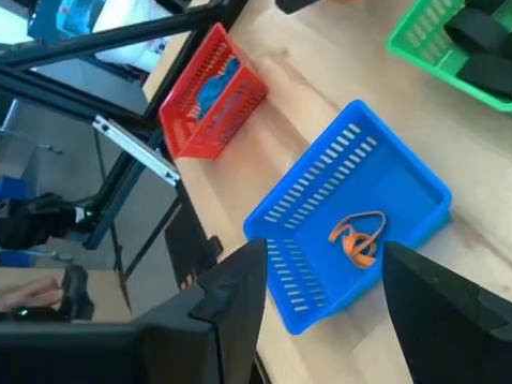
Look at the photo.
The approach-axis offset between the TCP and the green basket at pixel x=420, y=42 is 19.8cm.
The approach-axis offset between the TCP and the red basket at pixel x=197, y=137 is 32.6cm.
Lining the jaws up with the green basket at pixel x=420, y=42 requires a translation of 8.7cm right and 7.1cm up.
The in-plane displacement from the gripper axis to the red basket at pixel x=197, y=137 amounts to 13.0cm left and 3.0cm down.
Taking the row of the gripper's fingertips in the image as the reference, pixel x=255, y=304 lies below it.
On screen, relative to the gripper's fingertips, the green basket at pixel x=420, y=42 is higher.
